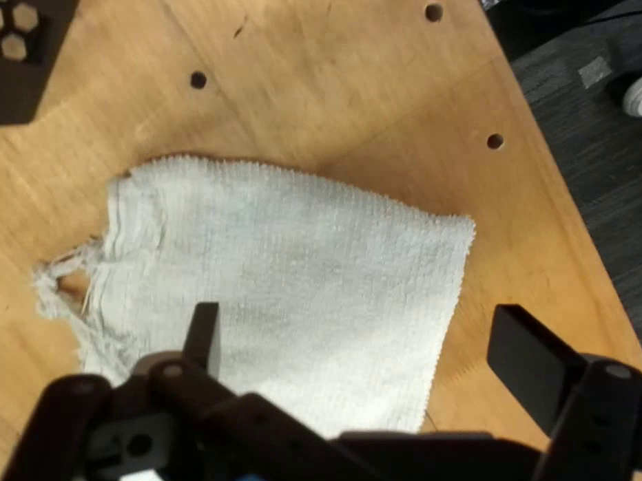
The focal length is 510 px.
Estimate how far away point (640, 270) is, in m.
1.34
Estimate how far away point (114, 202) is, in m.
0.27
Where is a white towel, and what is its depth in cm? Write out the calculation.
Location: (328, 265)
Edge pixels: (80, 246), (443, 337)
Span in pixels = √((443 - 80)² + (337 - 246)²) = 374 px
Actual span ≈ 22.8 cm
Distance from the camera = focal length · actual span / span in pixels = 510 · 22.8 / 374 = 31.1 cm
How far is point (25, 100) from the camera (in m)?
0.26
